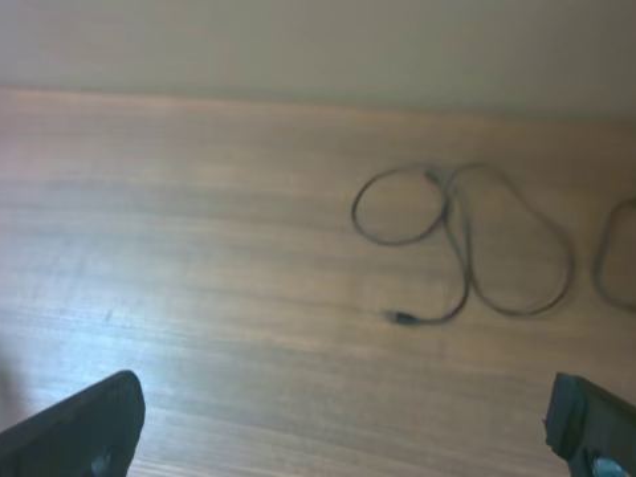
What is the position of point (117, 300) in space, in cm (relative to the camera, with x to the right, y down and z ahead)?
(-23.2, 7.2, 51.8)

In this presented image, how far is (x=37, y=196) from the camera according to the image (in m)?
0.623

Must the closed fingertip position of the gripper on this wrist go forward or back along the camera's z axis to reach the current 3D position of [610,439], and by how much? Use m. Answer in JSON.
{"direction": "back", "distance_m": 0.023}

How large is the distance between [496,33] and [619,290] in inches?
13.72

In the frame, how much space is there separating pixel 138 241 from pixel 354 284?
28.0 cm

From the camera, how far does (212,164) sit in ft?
2.045

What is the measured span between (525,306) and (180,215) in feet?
1.439

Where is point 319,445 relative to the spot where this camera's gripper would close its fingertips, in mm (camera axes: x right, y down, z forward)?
(-5, 161, 312)

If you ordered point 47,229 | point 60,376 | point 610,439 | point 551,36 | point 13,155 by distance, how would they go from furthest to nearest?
point 13,155, point 47,229, point 551,36, point 60,376, point 610,439

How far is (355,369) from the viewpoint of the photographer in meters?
0.443

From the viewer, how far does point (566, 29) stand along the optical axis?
507 mm

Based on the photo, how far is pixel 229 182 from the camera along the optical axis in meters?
0.602

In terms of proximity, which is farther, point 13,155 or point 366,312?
point 13,155

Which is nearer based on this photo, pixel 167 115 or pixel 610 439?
pixel 610 439

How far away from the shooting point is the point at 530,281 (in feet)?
1.554

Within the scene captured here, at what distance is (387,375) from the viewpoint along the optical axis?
0.435 meters

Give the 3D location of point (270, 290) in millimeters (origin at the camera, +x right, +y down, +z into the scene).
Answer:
(-53, 60, 504)

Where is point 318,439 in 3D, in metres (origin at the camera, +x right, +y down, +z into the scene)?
(0.001, 0.191, 0.410)

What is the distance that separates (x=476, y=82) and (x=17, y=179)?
670mm

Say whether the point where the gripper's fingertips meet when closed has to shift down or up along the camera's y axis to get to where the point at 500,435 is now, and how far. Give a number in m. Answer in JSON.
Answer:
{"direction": "down", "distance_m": 0.151}

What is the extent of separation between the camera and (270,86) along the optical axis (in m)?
0.675

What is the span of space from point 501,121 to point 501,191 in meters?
0.137

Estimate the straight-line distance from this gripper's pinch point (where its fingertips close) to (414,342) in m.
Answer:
0.376

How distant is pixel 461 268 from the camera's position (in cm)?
49.2

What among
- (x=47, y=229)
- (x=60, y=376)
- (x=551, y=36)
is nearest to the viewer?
(x=60, y=376)

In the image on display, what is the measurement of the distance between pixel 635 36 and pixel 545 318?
0.372m

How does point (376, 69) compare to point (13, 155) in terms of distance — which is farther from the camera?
point (13, 155)
